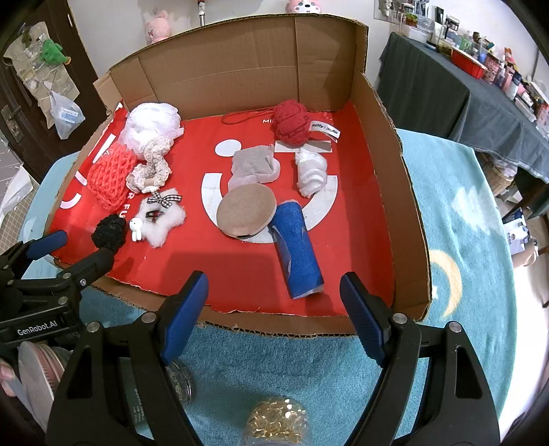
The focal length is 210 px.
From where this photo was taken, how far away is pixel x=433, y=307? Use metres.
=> 0.130m
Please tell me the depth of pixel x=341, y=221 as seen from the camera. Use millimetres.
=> 176mm
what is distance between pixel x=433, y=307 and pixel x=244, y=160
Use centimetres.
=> 22.7cm
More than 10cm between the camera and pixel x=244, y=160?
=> Yes
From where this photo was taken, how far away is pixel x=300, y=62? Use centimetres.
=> 19.7cm
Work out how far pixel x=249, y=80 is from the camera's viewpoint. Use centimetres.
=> 22.6cm
